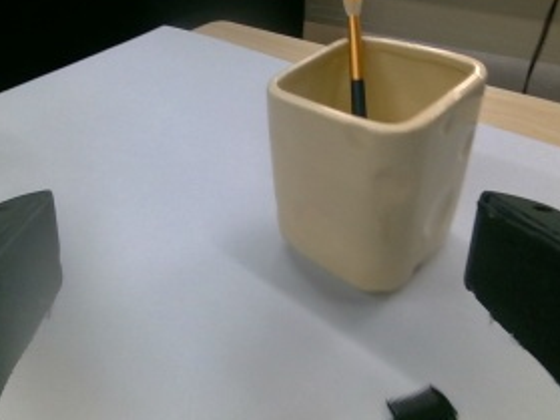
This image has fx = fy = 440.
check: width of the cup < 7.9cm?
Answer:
Nope.
